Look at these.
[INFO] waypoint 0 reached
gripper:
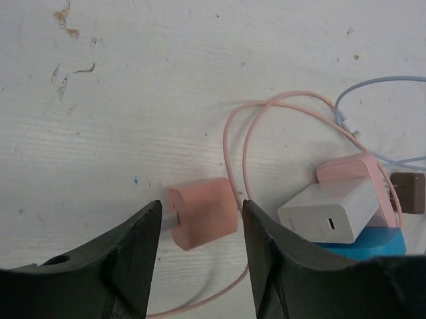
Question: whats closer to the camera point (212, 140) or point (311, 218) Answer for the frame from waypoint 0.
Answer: point (311, 218)

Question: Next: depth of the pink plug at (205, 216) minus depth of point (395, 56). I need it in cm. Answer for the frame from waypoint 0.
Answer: approximately -9.6 cm

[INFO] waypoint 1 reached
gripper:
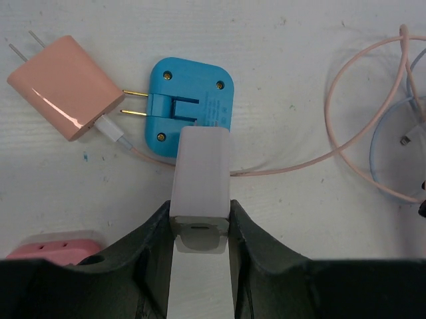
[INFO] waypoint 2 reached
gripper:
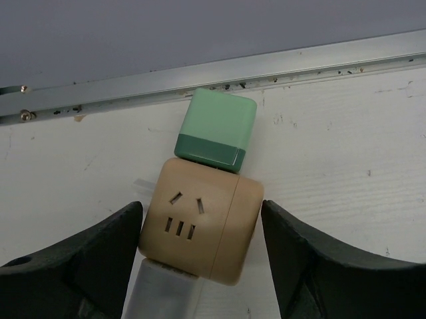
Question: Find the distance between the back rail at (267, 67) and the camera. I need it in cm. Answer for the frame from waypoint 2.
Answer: approximately 20.7 cm

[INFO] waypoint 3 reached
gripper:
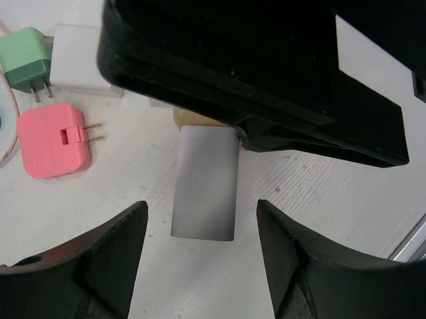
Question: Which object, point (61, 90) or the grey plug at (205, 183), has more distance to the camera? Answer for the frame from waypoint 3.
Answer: point (61, 90)

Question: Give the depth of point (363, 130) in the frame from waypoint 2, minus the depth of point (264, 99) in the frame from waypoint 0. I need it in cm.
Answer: -4.7 cm

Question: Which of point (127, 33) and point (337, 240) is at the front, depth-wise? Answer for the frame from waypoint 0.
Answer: point (337, 240)

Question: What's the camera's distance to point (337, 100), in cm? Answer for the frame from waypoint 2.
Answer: approximately 19.1 cm

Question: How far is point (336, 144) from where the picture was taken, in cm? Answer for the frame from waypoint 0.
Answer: approximately 25.3 cm

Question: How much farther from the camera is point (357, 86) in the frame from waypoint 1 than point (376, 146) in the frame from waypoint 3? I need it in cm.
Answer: 15.5 cm

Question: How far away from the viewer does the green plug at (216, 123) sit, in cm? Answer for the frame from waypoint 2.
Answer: approximately 14.6 cm

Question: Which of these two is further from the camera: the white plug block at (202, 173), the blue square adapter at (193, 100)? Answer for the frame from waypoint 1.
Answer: the blue square adapter

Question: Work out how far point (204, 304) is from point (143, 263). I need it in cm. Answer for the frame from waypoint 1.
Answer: approximately 15.2 cm

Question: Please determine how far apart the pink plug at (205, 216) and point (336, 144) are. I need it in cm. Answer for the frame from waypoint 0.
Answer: approximately 15.3 cm

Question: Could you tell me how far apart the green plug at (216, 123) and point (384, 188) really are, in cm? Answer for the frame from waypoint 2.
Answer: approximately 12.6 cm

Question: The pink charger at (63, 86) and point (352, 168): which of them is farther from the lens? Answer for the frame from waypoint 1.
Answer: point (352, 168)

